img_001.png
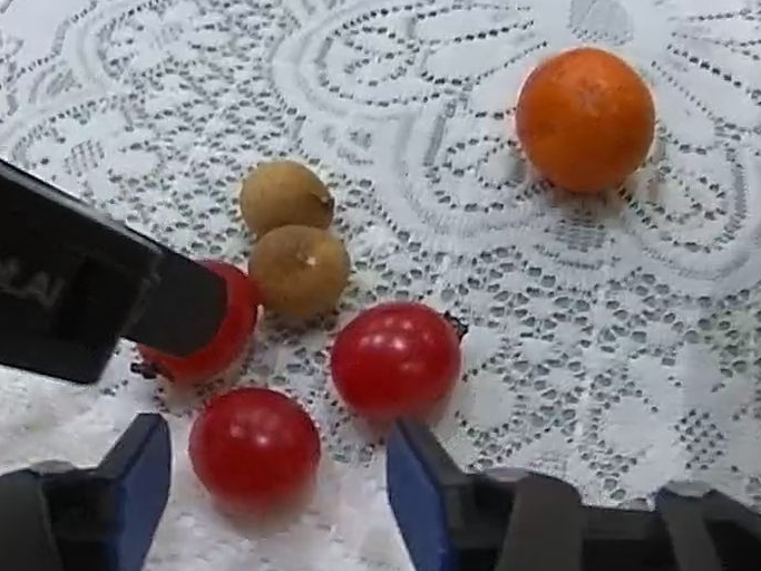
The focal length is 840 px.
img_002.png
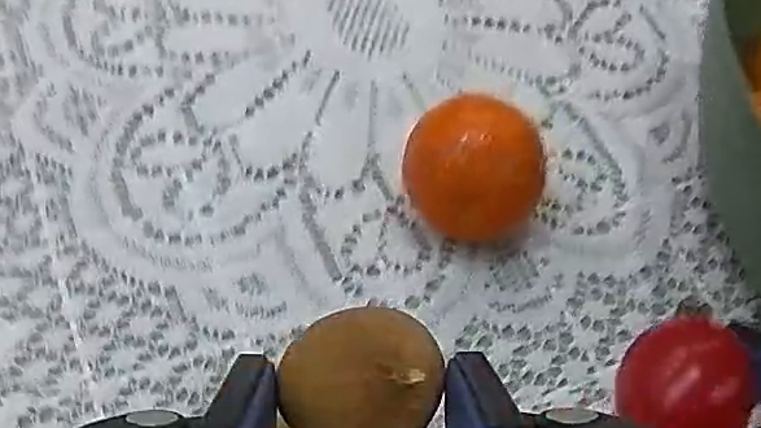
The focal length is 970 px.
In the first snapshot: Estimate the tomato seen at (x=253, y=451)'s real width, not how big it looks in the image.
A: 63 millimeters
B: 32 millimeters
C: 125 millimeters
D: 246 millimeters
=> B
